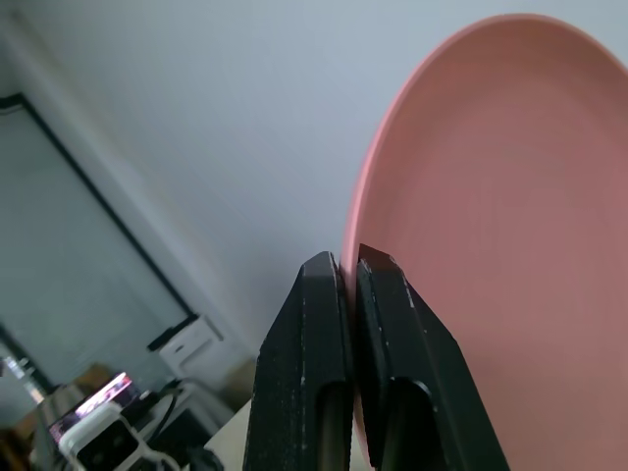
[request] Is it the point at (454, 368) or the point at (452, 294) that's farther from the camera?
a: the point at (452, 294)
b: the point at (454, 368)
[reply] a
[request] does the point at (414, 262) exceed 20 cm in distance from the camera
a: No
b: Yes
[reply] a
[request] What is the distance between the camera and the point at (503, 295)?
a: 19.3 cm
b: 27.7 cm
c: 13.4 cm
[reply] c
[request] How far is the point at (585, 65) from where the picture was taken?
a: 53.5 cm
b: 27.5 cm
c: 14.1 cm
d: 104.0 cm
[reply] c
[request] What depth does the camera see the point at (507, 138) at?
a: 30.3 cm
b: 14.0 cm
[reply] b
